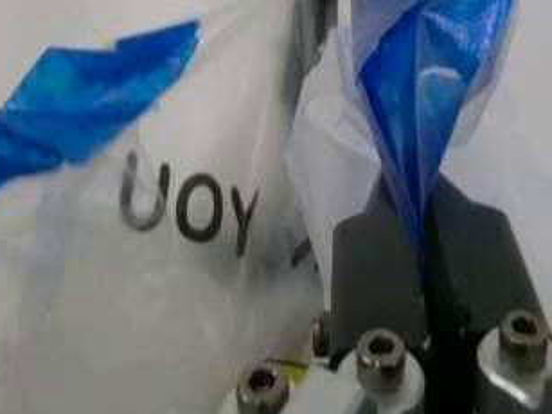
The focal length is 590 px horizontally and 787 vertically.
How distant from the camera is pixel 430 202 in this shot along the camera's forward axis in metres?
0.12

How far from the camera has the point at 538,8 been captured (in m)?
0.40

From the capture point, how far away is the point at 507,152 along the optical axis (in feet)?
1.38

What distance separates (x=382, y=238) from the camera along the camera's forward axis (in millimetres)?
114

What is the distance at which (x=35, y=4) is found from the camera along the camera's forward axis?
22.71 inches

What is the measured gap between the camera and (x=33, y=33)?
0.58 m

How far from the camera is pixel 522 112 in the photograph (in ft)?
1.35

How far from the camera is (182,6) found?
51.2cm
